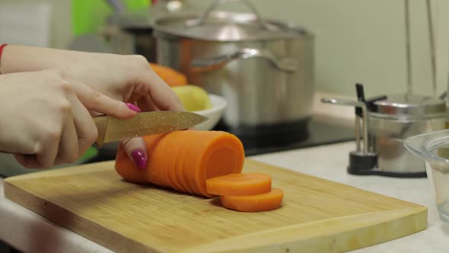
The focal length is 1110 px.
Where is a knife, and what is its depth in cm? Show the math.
Location: (143, 124)
Edges: (99, 130), (205, 116)
Apparent size = sqrt((205 - 99)^2 + (130 - 116)^2) = 107 px
Physical size: about 10.1 cm
Depth = focal length * physical size / apparent size = 1110 * 10.1 / 107 = 104.8 cm
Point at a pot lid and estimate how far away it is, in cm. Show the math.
Location: (225, 27)
Edges: (154, 24), (309, 34)
Apparent size = sqrt((309 - 154)^2 + (34 - 24)^2) = 155 px
Physical size: about 19.9 cm
Depth = focal length * physical size / apparent size = 1110 * 19.9 / 155 = 142.5 cm
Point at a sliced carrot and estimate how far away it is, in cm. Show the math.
Location: (187, 158)
Edges: (116, 167), (243, 153)
Apparent size = sqrt((243 - 116)^2 + (167 - 153)^2) = 128 px
Physical size: about 12.2 cm
Depth = focal length * physical size / apparent size = 1110 * 12.2 / 128 = 105.8 cm
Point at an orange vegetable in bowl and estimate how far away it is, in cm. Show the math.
Location: (170, 75)
Edges: (150, 65), (186, 84)
Apparent size = sqrt((186 - 150)^2 + (84 - 65)^2) = 41 px
Physical size: about 5.0 cm
Depth = focal length * physical size / apparent size = 1110 * 5.0 / 41 = 135.4 cm
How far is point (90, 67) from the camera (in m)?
1.088
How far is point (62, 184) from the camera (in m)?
1.098
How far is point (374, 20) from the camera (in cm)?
144.1
